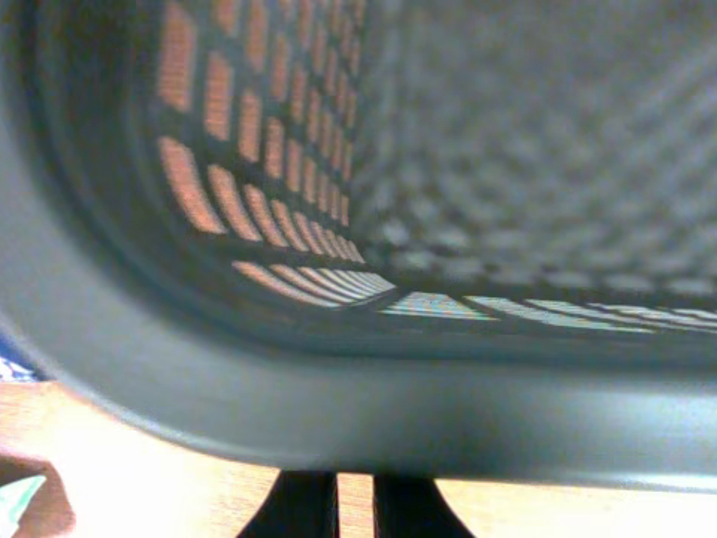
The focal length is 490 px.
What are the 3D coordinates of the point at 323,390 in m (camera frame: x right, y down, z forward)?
(-0.005, 0.016, 0.065)

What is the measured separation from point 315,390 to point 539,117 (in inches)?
12.13

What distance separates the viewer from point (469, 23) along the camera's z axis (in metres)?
0.33

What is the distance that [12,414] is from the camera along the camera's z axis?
371 mm

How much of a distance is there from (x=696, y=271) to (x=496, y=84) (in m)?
0.18

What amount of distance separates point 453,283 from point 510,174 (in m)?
0.08

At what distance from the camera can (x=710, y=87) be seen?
1.013 feet

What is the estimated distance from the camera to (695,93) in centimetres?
31.0

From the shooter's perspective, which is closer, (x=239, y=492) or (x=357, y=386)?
(x=357, y=386)

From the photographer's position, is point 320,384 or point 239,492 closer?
point 320,384

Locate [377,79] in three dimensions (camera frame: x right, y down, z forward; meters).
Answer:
(0.013, -0.129, 0.330)

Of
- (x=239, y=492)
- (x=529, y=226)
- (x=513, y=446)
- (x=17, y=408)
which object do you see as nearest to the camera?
(x=513, y=446)

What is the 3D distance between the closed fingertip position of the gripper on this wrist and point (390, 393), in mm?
35

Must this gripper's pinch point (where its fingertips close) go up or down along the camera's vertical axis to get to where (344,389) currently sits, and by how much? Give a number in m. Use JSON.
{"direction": "up", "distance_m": 0.018}

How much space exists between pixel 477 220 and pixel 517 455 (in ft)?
0.88

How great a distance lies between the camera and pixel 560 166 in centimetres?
31.5

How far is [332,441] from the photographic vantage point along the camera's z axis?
6.4 centimetres

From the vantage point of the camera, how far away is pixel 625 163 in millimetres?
310

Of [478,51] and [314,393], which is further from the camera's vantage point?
[478,51]

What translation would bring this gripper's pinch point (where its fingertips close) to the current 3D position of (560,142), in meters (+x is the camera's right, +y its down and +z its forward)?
(0.132, -0.118, 0.222)

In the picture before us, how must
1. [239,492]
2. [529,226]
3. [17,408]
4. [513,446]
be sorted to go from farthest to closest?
[17,408]
[239,492]
[529,226]
[513,446]

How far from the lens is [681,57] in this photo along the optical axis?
31.3 centimetres

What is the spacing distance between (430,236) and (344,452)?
10.43 inches

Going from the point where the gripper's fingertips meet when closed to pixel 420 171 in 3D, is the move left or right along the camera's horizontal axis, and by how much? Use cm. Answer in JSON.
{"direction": "right", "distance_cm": 3.9}

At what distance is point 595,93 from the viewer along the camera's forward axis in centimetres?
31.7

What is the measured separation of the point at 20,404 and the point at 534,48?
0.45 metres

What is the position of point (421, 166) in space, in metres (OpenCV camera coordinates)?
(0.043, -0.069, 0.326)
